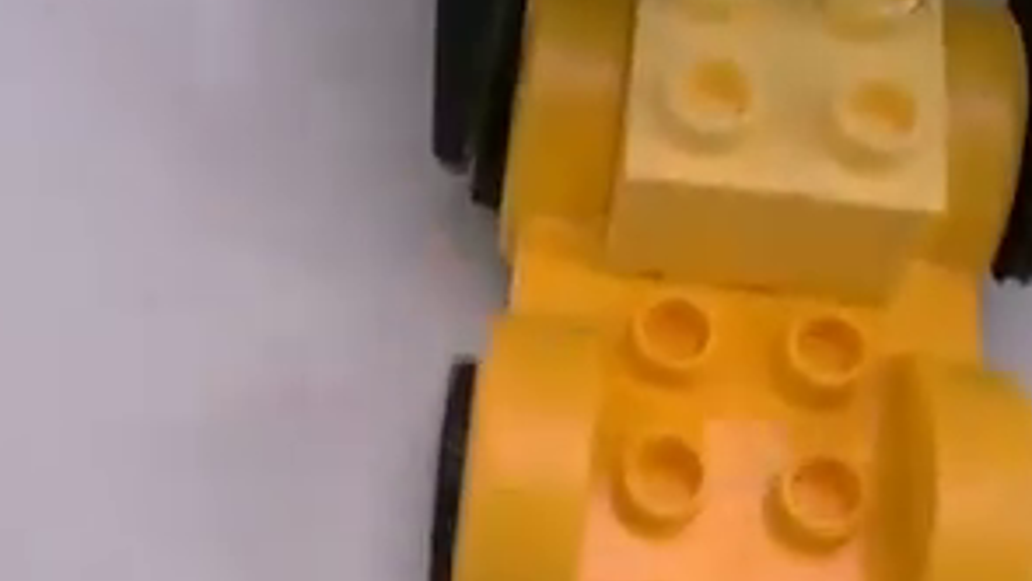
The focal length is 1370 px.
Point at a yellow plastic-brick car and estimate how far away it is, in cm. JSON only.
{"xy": [746, 505], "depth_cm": 13.9}
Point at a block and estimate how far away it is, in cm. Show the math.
Location: (785, 71)
Opposite edges: (626, 80), (946, 118)
Size in pixels = sqrt((946 - 626)^2 + (118 - 80)^2) = 322 px
True size: about 3.2 cm
Depth = focal length * true size / size in pixels = 1370 * 3.2 / 322 = 13.6 cm
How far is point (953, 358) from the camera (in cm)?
14.4
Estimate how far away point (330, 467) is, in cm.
16.0
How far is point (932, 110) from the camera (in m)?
0.135
